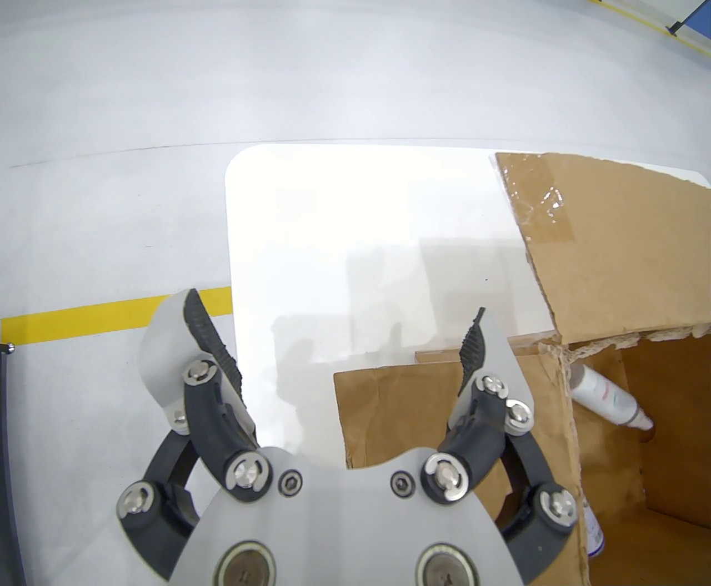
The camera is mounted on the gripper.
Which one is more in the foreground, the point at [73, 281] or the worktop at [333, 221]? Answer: worktop at [333, 221]
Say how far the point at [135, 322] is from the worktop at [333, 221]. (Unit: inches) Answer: 34.0
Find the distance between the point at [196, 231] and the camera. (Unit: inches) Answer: 36.0
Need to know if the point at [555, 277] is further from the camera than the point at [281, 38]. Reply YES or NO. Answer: NO
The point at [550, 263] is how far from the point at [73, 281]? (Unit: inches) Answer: 46.6
